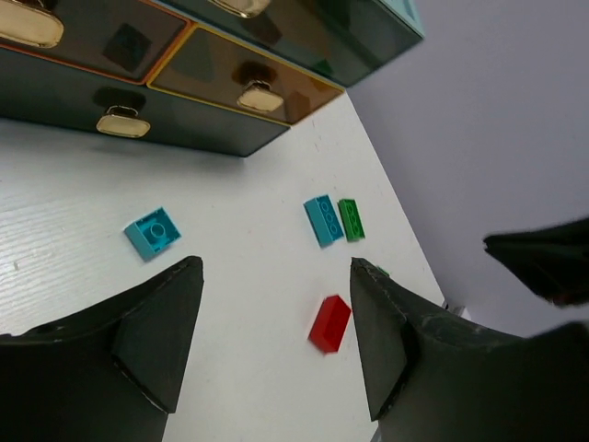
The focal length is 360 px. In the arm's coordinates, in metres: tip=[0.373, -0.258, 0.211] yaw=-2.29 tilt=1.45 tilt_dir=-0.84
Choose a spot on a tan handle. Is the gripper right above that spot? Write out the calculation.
Tan handle: at (29, 25)
Spot straight below the gripper: (102, 337)
Gap right in the picture ≈ -0.112 m
Gap up in the picture ≈ 0.119 m
Picture right, in the arm's axes = (cos(yaw), sin(yaw)) = (cos(-2.29), sin(-2.29)) = (-0.659, -0.752)
Picture up, in the arm's axes = (-sin(yaw), cos(yaw)) = (0.752, -0.659)
Move = gap right * picture right + gap up * picture up = -0.112 * (-0.659, -0.752) + 0.119 * (0.752, -0.659) = (0.163, 0.006) m
New position = tip + move = (0.373, -0.258) + (0.163, 0.006) = (0.536, -0.252) m
Distance to move = sqrt(0.163^2 + 0.006^2) = 0.163 m
Lined up (within 0.02 m)? 0.163 >= 0.02, so no
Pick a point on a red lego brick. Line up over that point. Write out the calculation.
Red lego brick: at (326, 335)
Spot straight below the gripper: (102, 337)
Gap right in the picture ≈ 0.236 m
Gap up in the picture ≈ 0.035 m
Picture right, in the arm's axes = (cos(yaw), sin(yaw)) = (cos(-2.29), sin(-2.29)) = (-0.659, -0.752)
Picture up, in the arm's axes = (-sin(yaw), cos(yaw)) = (0.752, -0.659)
Move = gap right * picture right + gap up * picture up = 0.236 * (-0.659, -0.752) + 0.035 * (0.752, -0.659) = (-0.129, -0.201) m
New position = tip + move = (0.373, -0.258) + (-0.129, -0.201) = (0.244, -0.459) m
Distance to move = sqrt((-0.129)^2 + (-0.201)^2) = 0.239 m
Lined up to begin with (within 0.02 m)? 0.239 >= 0.02, so no
